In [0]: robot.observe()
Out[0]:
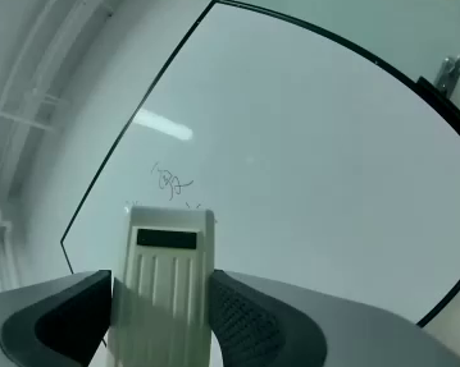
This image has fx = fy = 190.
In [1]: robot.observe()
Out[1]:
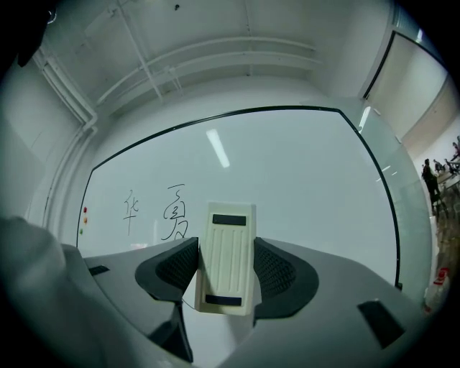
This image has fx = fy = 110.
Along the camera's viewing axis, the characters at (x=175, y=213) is 17.2 cm out.
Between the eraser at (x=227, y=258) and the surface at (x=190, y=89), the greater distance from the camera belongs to the surface at (x=190, y=89).
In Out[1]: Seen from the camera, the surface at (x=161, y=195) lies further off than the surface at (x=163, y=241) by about 3.7 cm.
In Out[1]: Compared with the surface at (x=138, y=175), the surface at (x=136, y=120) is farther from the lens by 84.4 cm.
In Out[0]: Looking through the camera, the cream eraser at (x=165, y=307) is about 8.2 cm away.
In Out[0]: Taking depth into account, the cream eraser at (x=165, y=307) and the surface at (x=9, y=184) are 261.1 cm apart.
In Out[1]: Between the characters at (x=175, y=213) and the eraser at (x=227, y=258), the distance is 12.7 cm.
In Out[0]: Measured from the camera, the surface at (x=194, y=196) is 42.7 cm away.
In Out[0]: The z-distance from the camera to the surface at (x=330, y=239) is 33.4 cm.
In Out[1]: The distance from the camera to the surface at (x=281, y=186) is 16.1 cm.
